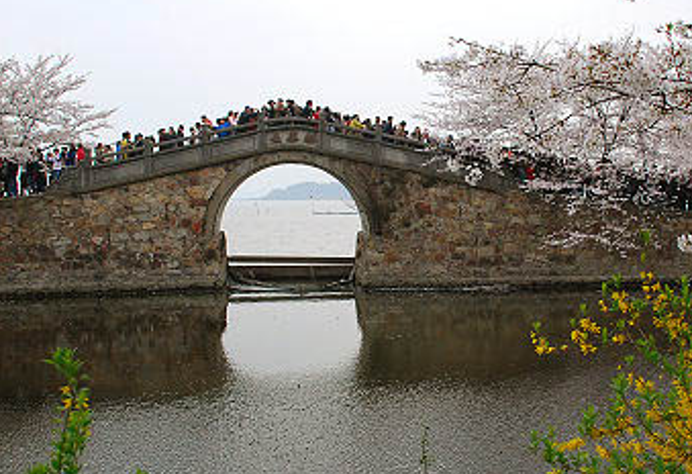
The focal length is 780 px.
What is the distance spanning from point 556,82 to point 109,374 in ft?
27.2

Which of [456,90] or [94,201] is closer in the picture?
[94,201]

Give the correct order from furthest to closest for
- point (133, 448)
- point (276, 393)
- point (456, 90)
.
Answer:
point (456, 90)
point (276, 393)
point (133, 448)

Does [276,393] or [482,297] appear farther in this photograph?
[482,297]

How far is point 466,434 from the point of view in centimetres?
820

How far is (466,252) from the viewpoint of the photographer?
860 inches

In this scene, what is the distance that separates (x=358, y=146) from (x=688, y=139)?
889 cm

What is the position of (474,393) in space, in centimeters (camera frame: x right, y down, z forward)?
(169, 204, 1007)

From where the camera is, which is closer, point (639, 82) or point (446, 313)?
point (639, 82)

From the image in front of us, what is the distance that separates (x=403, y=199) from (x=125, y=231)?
299 inches

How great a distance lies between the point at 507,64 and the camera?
17.5 ft

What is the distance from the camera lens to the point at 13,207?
20869mm

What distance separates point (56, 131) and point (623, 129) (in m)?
22.9

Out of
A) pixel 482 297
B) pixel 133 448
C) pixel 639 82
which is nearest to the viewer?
pixel 639 82

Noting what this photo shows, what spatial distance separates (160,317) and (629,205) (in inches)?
501

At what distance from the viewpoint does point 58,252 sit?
21.2 metres

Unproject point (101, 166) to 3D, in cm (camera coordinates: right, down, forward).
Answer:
(-655, -190, 2156)

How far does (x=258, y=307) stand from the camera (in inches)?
782

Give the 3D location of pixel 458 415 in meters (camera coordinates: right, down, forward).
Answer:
(1.31, 2.07, 8.95)

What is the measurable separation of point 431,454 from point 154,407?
395 centimetres

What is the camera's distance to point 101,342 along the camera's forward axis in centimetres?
1475

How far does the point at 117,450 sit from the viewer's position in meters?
8.10

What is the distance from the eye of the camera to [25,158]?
78.3ft
